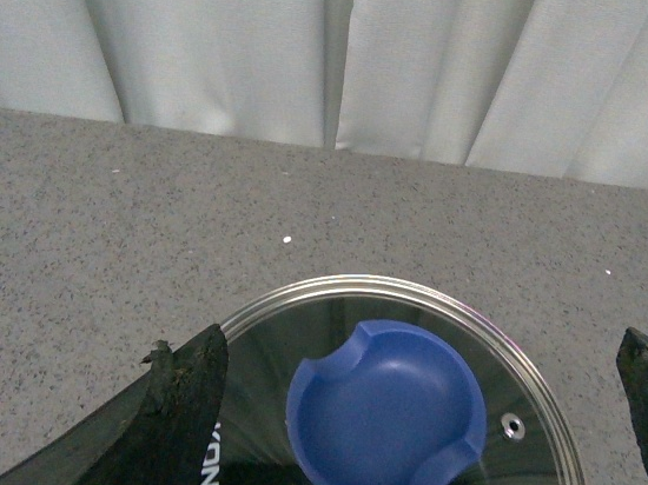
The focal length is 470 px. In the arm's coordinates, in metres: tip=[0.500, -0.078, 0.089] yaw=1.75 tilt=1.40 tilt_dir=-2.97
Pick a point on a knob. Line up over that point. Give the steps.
Knob: pixel (388, 416)
Where the gripper would land: (389, 458)
Error right in the image ≈ -0.001 m
Error up in the image ≈ 0.013 m
Image right, in the arm's axes = (cos(yaw), sin(yaw)) = (cos(1.75), sin(1.75)) = (-0.178, 0.984)
Image up, in the arm's axes = (-sin(yaw), cos(yaw)) = (-0.984, -0.178)
Move = error right × image right + error up × image up = -0.001 × (-0.178, 0.984) + 0.013 × (-0.984, -0.178) = (-0.013, -0.003) m
New position = tip + move = (0.500, -0.078) + (-0.013, -0.003) = (0.487, -0.081) m
Distance to move = √((-0.013)² + (-0.003)²) = 0.013 m
Lined up to begin with (within 0.02 m)? 0.013 < 0.02, so yes
